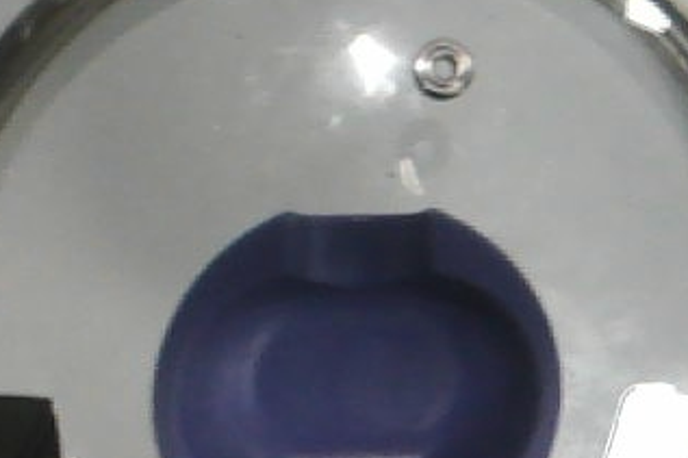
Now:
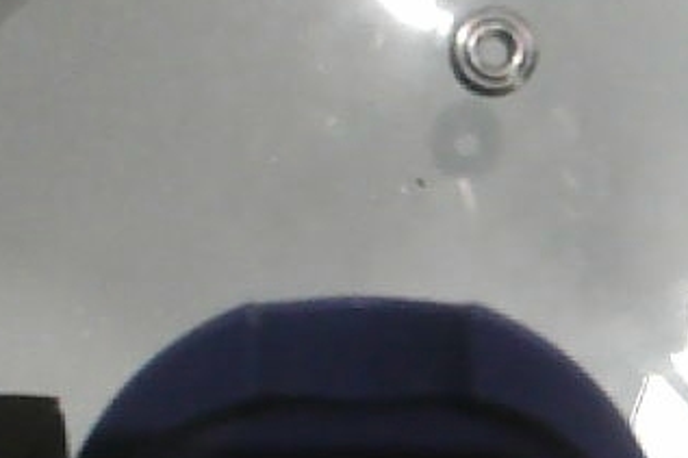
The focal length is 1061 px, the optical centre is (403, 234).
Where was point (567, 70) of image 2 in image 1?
[500, 92]
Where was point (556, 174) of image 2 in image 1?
[496, 169]
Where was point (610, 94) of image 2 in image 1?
[532, 109]
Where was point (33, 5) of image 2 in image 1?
[112, 51]
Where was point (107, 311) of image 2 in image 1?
[161, 280]
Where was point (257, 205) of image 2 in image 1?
[275, 196]
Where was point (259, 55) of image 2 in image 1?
[277, 84]
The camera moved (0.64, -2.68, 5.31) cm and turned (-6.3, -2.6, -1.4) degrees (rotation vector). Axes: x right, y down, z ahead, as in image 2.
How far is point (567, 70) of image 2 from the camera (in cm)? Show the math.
Same point in image 1: (500, 92)
Lens distortion: small
With the camera's turn undone = (500, 92) rotated by (6.3, 2.6, 1.4) degrees = (556, -27)
Shift in y = -27 - 70 = -97 px
Pixels from centre = -27 - 234 = -261 px
Depth = (focal length · move down - pixels from centre · move ahead) / shift = (1061 · (-2.68) - (-261) · 5.31) / (-97) = (-2843.48 - (-1385.91)) / (-97) = -1457.57 / (-97) = 15.0 cm
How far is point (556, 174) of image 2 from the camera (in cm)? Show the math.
Same point in image 1: (496, 169)
Lens distortion: small
With the camera's turn undone = (496, 169) rotated by (6.3, 2.6, 1.4) degrees = (549, 53)
Shift in y = 53 - 174 = -121 px
Pixels from centre = 53 - 234 = -181 px
Depth = (focal length · move down - pixels from centre · move ahead) / shift = (1061 · (-2.68) - (-181) · 5.31) / (-121) = (-2843.48 - (-961.11)) / (-121) = -1882.37 / (-121) = 15.6 cm
